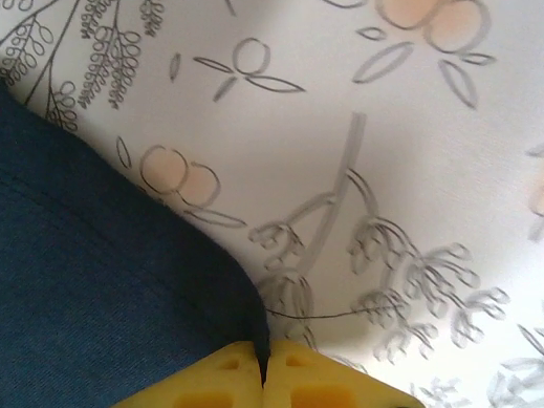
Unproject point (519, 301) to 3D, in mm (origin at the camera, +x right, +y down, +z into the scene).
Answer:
(52, 21, 88)

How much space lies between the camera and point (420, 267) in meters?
0.087

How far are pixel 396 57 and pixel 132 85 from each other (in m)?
0.051

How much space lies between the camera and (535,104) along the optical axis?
0.075 m

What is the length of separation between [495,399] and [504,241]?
4.1cm

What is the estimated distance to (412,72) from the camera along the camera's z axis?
0.075 metres

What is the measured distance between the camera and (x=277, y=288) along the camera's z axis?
93 mm

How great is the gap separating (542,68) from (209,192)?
0.066 metres

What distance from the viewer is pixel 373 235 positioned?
0.282ft

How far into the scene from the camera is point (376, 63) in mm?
75

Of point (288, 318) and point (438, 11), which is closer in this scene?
point (438, 11)

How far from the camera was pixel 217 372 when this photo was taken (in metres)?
0.075

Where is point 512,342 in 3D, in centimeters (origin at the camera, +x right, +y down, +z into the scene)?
(5.3, 3.1, 9.1)

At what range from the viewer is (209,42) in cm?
7.6

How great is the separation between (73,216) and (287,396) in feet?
0.192

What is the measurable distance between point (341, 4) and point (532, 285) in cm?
6.8

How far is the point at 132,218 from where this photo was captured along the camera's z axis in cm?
8.8

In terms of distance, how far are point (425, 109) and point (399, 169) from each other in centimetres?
1.2

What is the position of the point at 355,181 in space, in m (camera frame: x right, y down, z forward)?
(0.017, -0.004, 0.083)
